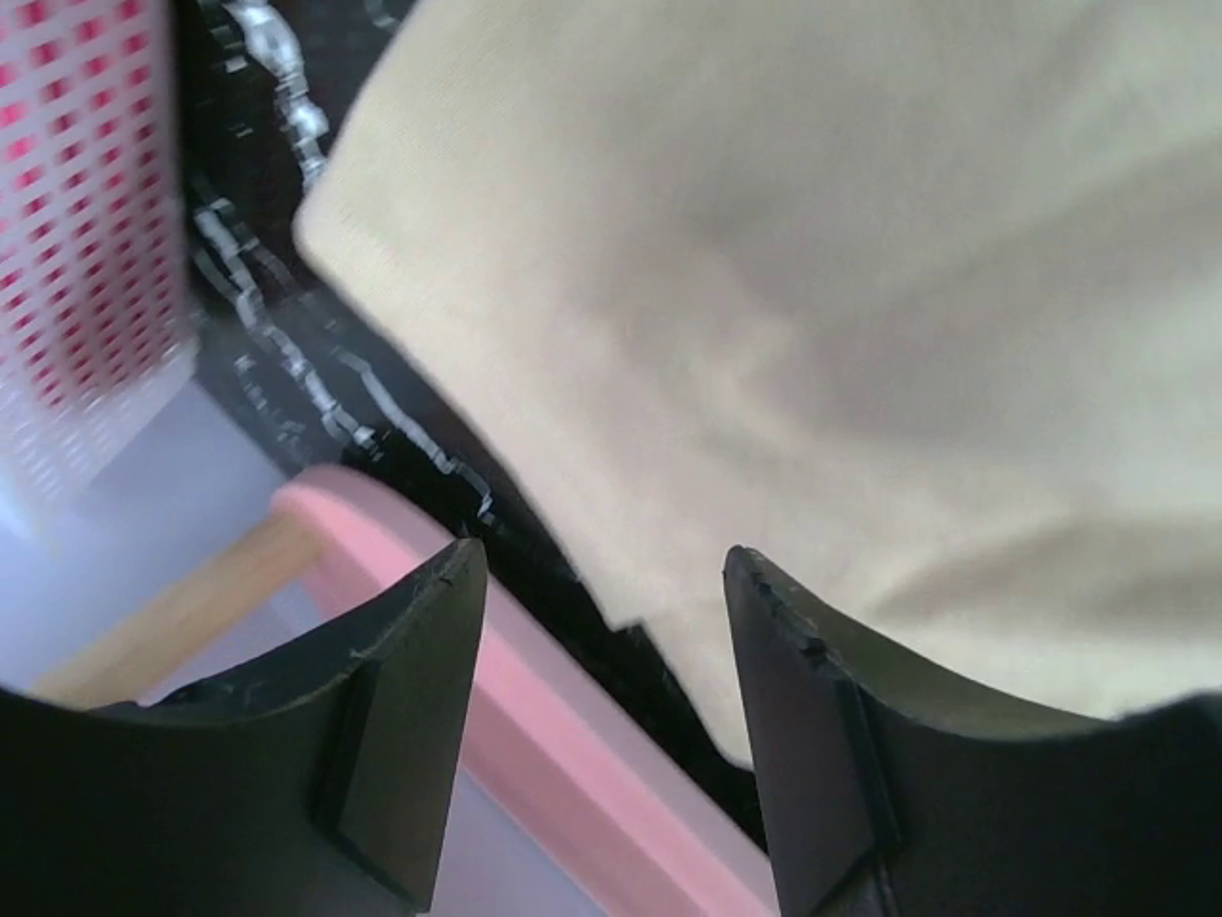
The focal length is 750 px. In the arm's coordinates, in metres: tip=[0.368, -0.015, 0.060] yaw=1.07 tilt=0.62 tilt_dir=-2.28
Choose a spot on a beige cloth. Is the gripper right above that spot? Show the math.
Beige cloth: at (837, 287)
Going straight down, the gripper lands at: (730, 427)
Error right in the picture ≈ 0.018 m
Error up in the picture ≈ 0.044 m
Picture right, in the arm's axes = (cos(yaw), sin(yaw)) = (cos(1.07), sin(1.07)) = (0.480, 0.877)
Picture up, in the arm's axes = (-sin(yaw), cos(yaw)) = (-0.877, 0.480)
Move = error right * picture right + error up * picture up = 0.018 * (0.480, 0.877) + 0.044 * (-0.877, 0.480) = (-0.030, 0.037) m
New position = tip + move = (0.368, -0.015) + (-0.030, 0.037) = (0.338, 0.022) m
Distance to move = sqrt((-0.030)^2 + 0.037^2) = 0.048 m
Lined up (within 0.02 m)? 0.048 >= 0.02, so no
